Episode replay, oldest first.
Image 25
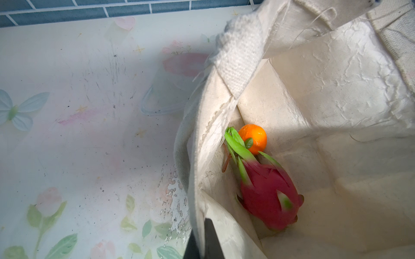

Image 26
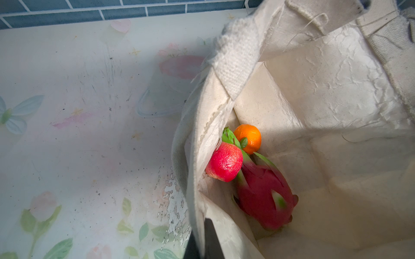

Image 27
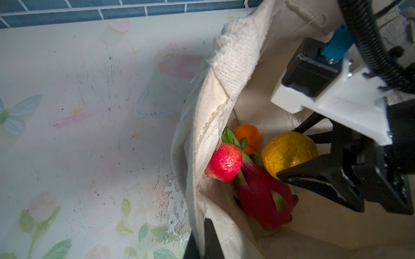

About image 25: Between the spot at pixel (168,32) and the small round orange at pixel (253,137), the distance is 37.0 centimetres.
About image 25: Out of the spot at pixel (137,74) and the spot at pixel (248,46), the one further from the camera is the spot at pixel (137,74).
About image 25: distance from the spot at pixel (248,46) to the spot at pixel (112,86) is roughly 35.9 centimetres
